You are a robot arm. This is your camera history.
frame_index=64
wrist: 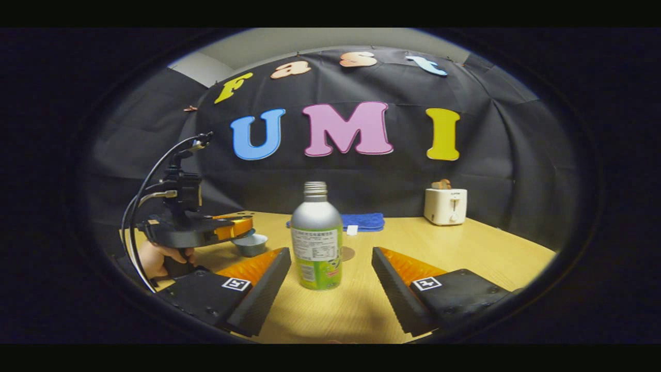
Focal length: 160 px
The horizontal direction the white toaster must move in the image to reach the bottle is left.
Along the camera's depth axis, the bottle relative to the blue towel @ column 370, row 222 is closer.
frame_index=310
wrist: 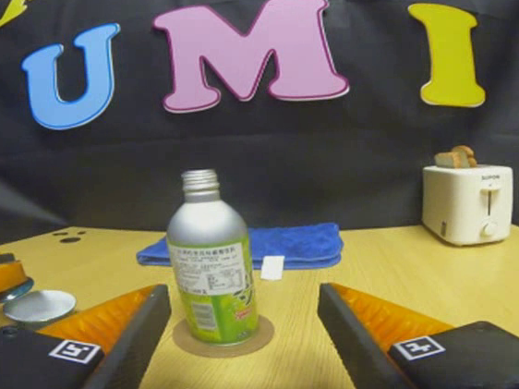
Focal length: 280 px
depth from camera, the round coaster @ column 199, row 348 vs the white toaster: closer
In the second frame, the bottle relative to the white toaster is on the left.
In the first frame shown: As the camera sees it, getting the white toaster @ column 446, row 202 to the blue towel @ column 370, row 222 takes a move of 10.7 inches left, 3.3 inches down and 4.2 inches forward.
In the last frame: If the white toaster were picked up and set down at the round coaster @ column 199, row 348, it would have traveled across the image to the left.
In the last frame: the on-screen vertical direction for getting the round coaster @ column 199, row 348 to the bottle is up
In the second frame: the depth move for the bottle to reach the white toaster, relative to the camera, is farther
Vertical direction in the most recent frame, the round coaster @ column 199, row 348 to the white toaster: up.
